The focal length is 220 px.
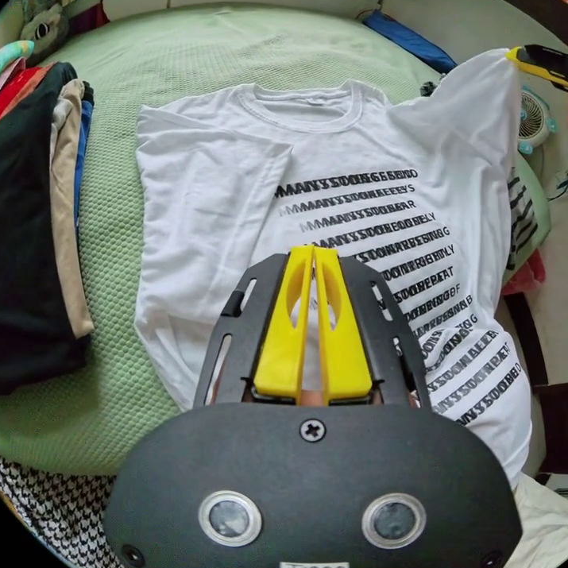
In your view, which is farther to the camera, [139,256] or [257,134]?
[257,134]

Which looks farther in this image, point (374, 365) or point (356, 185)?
point (356, 185)

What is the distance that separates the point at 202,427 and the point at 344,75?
0.52m

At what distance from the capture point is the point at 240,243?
7.37 inches

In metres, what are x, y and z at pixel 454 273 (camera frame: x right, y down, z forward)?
(0.197, -0.008, 0.210)

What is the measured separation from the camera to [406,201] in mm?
226

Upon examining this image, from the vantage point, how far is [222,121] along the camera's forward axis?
22.1cm

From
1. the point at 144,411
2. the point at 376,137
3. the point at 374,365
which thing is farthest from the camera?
the point at 376,137

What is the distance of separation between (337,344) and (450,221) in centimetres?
26.4

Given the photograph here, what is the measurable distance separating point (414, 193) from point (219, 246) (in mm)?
236

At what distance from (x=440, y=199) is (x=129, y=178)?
373mm

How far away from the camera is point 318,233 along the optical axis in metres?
0.20

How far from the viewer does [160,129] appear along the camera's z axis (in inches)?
7.51

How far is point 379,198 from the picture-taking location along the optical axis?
0.22 m

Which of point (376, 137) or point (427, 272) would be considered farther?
point (376, 137)

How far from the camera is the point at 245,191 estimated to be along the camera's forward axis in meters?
0.20

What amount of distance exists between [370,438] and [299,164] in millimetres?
243

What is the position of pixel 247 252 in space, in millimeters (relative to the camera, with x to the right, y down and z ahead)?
(-31, -26, 186)

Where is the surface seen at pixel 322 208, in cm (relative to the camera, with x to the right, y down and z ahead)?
(3.8, -7.5, 21.1)

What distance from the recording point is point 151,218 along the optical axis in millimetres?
173

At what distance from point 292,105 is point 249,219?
7.51 inches

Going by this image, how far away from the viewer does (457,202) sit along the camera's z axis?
0.758 ft

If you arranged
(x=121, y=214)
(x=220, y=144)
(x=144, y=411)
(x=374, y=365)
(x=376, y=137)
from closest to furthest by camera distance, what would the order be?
(x=374, y=365) < (x=144, y=411) < (x=121, y=214) < (x=220, y=144) < (x=376, y=137)
